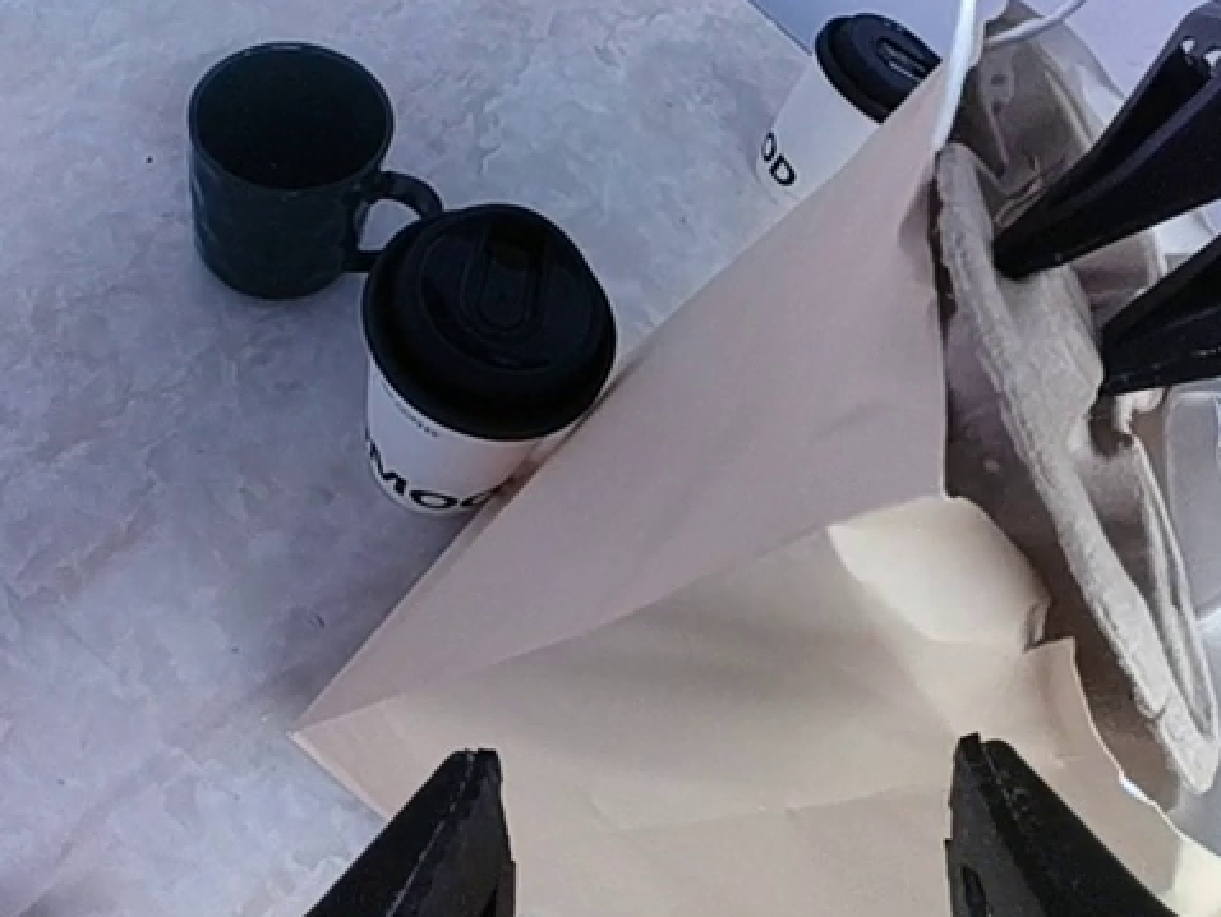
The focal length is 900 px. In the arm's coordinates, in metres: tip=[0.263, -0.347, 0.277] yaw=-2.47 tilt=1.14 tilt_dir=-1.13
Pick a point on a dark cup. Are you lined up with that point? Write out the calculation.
Dark cup: at (287, 118)
Going straight down, the gripper lands at: (412, 858)
Offset right in the image ≈ -0.117 m
Offset up in the image ≈ 0.293 m
Image right, in the arm's axes = (cos(yaw), sin(yaw)) = (cos(-2.47), sin(-2.47)) = (-0.783, -0.622)
Image up, in the arm's axes = (-sin(yaw), cos(yaw)) = (0.622, -0.783)
Move = offset right × image right + offset up × image up = -0.117 × (-0.783, -0.622) + 0.293 × (0.622, -0.783) = (0.274, -0.157) m
Goal = tip + move = (0.263, -0.347) + (0.274, -0.157) = (0.537, -0.504) m
Distance to move = √(0.274² + (-0.157)²) = 0.316 m
Lined up (within 0.02 m)? 0.316 ≥ 0.02, so no
